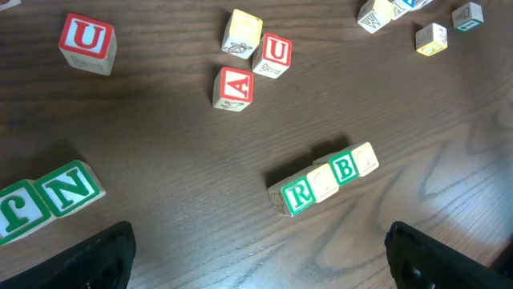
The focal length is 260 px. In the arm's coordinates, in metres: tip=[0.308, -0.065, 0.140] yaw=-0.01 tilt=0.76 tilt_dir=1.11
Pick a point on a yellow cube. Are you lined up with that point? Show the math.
Yellow cube: at (431, 35)
Where the gripper would land, going straight down: (191, 215)
Offset right in the image ≈ 0.314 m
Offset up in the image ≈ 0.247 m
Image right, in the arm's axes = (cos(yaw), sin(yaw)) = (cos(-0.01), sin(-0.01)) = (1.000, -0.010)
Image up, in the arm's axes = (-sin(yaw), cos(yaw)) = (0.010, 1.000)
Move = offset right · image right + offset up · image up = 0.314 · (1.000, -0.010) + 0.247 · (0.010, 1.000) = (0.316, 0.244) m
Target = tip + move = (0.308, -0.065) + (0.316, 0.244) = (0.624, 0.179) m
Distance to move = √(0.316² + 0.244²) = 0.399 m
Lined up (within 0.02 m)? 0.399 ≥ 0.02, so no
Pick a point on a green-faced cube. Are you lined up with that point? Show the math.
Green-faced cube: at (70, 188)
Where the gripper would land, going straight down: (191, 215)
Offset right in the image ≈ -0.087 m
Offset up in the image ≈ 0.020 m
Image right, in the arm's axes = (cos(yaw), sin(yaw)) = (cos(-0.01), sin(-0.01)) = (1.000, -0.010)
Image up, in the arm's axes = (-sin(yaw), cos(yaw)) = (0.010, 1.000)
Move = offset right · image right + offset up · image up = -0.087 · (1.000, -0.010) + 0.020 · (0.010, 1.000) = (-0.087, 0.021) m
Target = tip + move = (0.308, -0.065) + (-0.087, 0.021) = (0.221, -0.044) m
Distance to move = √((-0.087)² + 0.021²) = 0.089 m
Lined up (within 0.02 m)? 0.089 ≥ 0.02, so no
